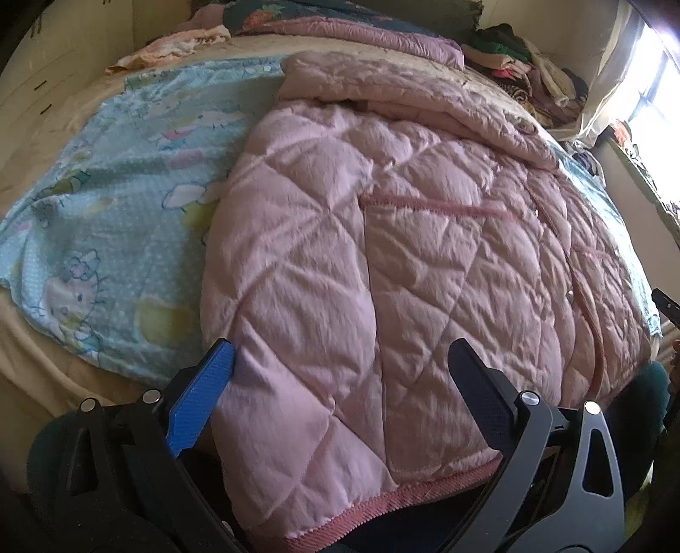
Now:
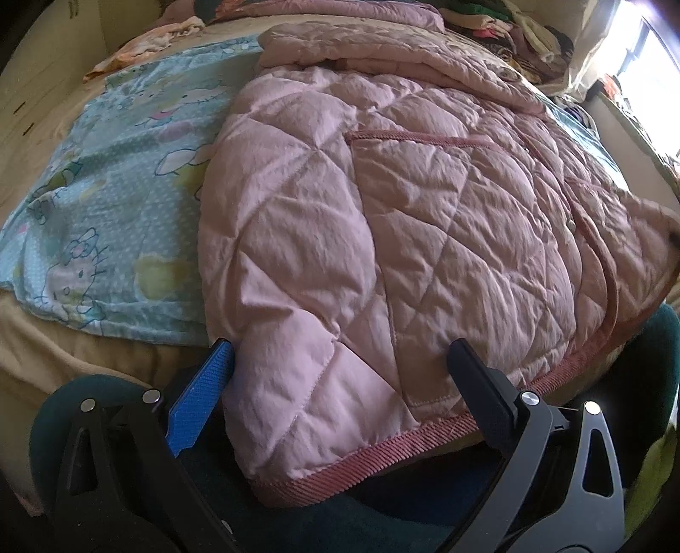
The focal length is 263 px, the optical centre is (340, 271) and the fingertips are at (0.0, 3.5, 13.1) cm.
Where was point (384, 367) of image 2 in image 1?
[373, 440]
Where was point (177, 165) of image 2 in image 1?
[185, 201]
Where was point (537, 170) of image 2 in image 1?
[545, 239]
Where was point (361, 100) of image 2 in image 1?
[378, 154]
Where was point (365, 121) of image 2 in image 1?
[381, 181]
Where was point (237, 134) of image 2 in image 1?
[249, 180]
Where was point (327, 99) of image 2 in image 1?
[344, 150]
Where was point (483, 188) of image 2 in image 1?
[490, 267]
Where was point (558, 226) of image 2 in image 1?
[557, 300]
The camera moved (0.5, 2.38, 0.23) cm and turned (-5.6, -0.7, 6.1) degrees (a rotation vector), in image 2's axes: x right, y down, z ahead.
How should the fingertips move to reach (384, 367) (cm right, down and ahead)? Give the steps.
In image 1: (373, 440)
Lens distortion: too large to triangulate
Depth by eye ≈ 10.3 cm
Right of the camera ≈ 1.8 cm
Down from the camera ≈ 4.0 cm
From the fingertips = (right, down, depth) - fingertips = (1.8, 4.0, 10.3) - (0.0, 3.5, 13.1) = (1.8, 0.5, -2.8) cm
Between the fingers? maybe
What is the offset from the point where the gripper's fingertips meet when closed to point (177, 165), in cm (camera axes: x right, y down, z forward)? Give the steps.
In image 1: (185, 201)
Lens distortion: too large to triangulate
Depth by eye ≈ 15.1 cm
Right of the camera ≈ -11.6 cm
Down from the camera ≈ -7.5 cm
From the fingertips = (right, down, depth) - fingertips = (-11.6, -7.5, 15.1) - (0.0, 3.5, 13.1) = (-11.6, -11.0, 2.0) cm
Between the fingers? no
